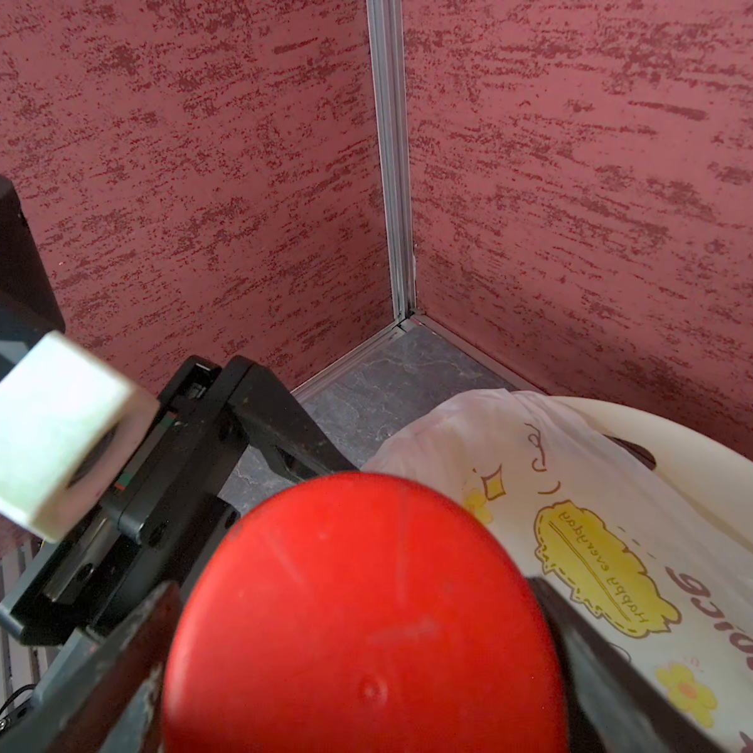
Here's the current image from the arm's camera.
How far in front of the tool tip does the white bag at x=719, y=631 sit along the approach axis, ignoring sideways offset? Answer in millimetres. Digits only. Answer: 100
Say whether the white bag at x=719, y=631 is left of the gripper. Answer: no
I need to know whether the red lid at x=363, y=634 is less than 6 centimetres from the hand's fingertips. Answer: yes
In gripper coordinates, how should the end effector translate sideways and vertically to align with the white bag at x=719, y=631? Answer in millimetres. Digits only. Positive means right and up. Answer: [222, -156]
